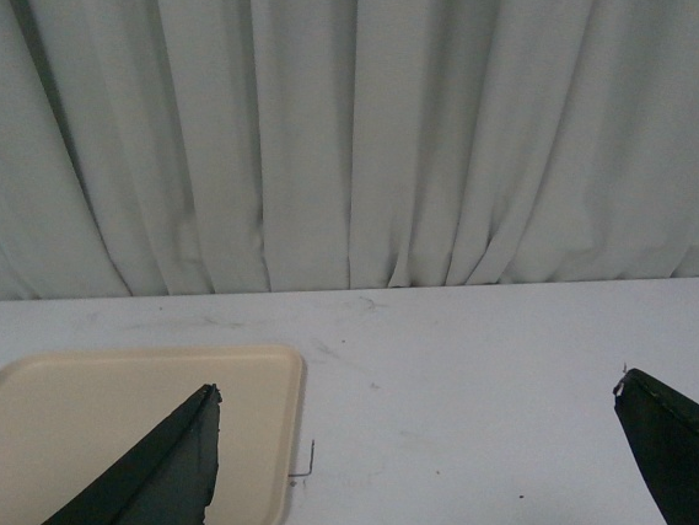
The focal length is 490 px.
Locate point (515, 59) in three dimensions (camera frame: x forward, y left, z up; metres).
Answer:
(0.445, -0.151, 0.184)

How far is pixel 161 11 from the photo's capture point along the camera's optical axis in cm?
41.9

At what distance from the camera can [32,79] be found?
459mm

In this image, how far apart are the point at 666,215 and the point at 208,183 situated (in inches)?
20.16

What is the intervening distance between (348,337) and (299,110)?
0.240 metres

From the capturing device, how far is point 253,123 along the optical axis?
19.10 inches

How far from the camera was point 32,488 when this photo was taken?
1.251 feet

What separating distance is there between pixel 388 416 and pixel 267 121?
298 millimetres

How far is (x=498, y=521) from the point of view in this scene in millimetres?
347

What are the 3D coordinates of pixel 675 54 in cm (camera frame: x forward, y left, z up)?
(45.2, -30.4, 19.4)

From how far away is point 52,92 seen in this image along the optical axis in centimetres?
48.0

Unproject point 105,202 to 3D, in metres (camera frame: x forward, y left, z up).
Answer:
(0.535, 0.265, 0.065)

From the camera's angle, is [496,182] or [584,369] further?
[496,182]

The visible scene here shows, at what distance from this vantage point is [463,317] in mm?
561

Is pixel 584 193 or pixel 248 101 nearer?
pixel 248 101

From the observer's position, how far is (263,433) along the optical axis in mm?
421

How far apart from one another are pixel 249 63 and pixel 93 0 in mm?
132

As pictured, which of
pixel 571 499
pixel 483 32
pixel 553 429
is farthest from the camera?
pixel 483 32

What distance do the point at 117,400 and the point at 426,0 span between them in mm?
456

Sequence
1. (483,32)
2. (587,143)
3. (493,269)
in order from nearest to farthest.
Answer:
(483,32) < (587,143) < (493,269)

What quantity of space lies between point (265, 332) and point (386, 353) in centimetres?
13.8

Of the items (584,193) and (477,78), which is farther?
(584,193)

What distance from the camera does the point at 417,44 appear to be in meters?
0.438
